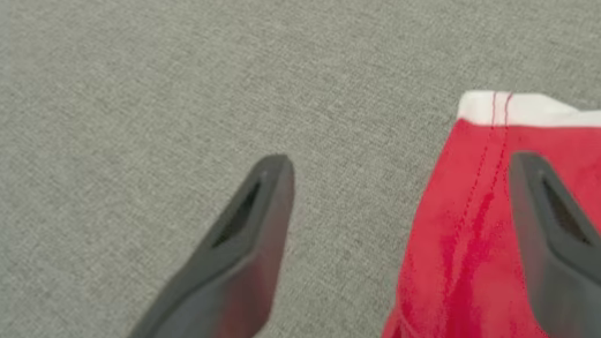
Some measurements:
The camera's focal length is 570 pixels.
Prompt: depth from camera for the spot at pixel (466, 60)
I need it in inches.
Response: 9.5

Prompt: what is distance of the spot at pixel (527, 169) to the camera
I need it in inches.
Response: 3.8

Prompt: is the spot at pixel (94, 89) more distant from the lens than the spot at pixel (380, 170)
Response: yes

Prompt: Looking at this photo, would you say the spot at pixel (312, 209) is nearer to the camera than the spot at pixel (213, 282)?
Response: no

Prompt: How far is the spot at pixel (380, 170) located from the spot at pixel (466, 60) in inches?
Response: 2.7

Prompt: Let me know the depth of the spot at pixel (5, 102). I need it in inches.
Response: 12.1

